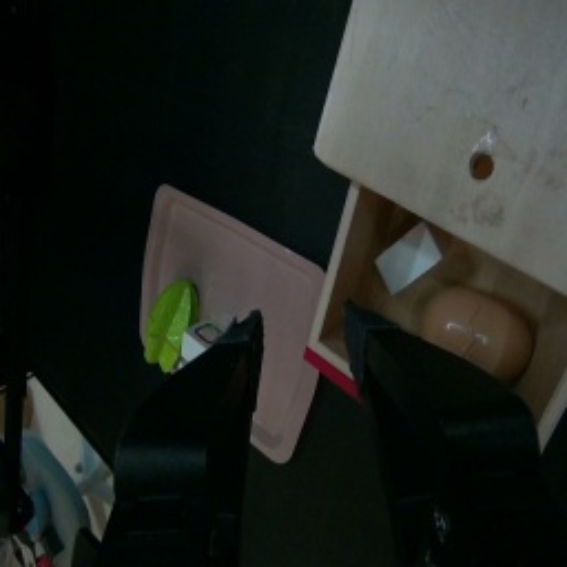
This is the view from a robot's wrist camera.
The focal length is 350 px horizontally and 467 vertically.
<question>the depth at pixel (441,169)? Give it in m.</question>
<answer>approximately 0.157 m</answer>
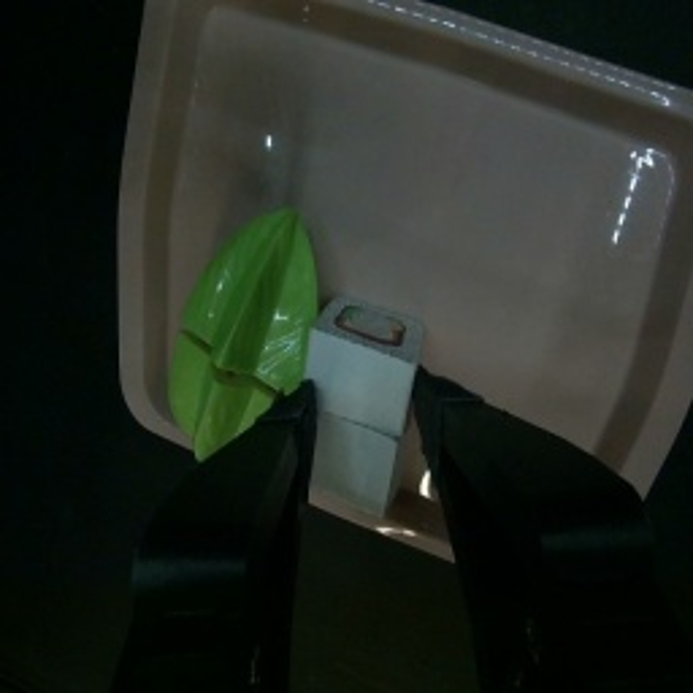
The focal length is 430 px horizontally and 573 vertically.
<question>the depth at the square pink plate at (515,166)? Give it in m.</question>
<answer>approximately 0.163 m</answer>
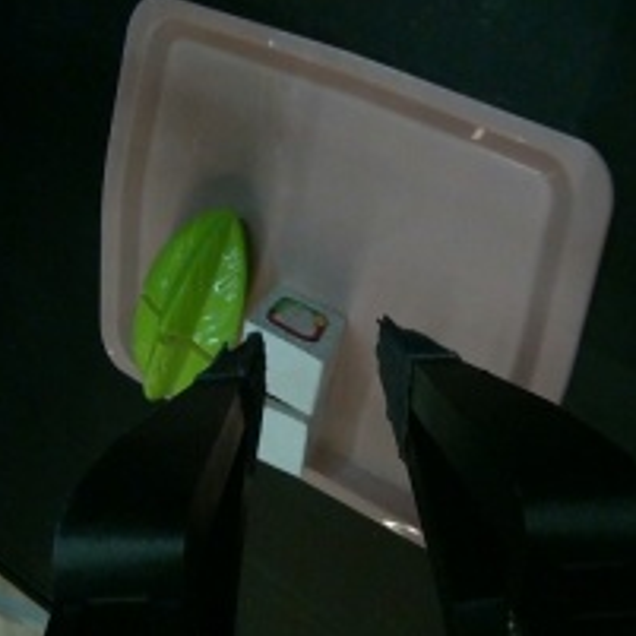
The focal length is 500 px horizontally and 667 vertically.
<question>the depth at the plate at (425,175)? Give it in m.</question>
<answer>approximately 0.221 m</answer>
